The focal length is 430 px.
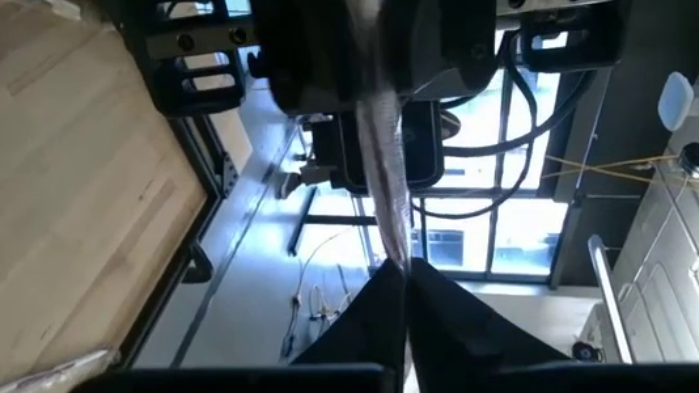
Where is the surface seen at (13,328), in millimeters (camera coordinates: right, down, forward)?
(-331, 130, 429)

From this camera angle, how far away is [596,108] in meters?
3.255

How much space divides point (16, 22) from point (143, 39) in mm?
385

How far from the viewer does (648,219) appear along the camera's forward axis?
3604mm

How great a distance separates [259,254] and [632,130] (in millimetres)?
3062

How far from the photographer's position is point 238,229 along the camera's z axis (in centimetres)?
257.0

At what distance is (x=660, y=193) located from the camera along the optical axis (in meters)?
3.431

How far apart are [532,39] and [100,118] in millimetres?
522

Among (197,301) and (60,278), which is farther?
(197,301)

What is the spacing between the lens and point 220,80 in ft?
0.615

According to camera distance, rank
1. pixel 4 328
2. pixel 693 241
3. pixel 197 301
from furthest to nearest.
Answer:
1. pixel 693 241
2. pixel 197 301
3. pixel 4 328

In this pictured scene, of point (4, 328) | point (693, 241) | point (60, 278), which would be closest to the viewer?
point (4, 328)

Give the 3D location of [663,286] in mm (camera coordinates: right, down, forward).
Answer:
(2676, 767, 3445)

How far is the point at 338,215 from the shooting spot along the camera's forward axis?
362.9 centimetres

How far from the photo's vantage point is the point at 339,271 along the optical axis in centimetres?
443.2

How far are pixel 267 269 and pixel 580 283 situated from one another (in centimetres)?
328.1

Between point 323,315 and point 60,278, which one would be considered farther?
point 323,315

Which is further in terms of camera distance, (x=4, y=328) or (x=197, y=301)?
(x=197, y=301)

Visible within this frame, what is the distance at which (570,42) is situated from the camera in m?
0.163

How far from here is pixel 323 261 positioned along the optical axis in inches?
158.88

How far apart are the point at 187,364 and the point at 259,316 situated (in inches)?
30.49

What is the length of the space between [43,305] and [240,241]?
2161 millimetres

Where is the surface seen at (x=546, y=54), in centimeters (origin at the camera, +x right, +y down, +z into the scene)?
(7.8, -5.7, 16.4)
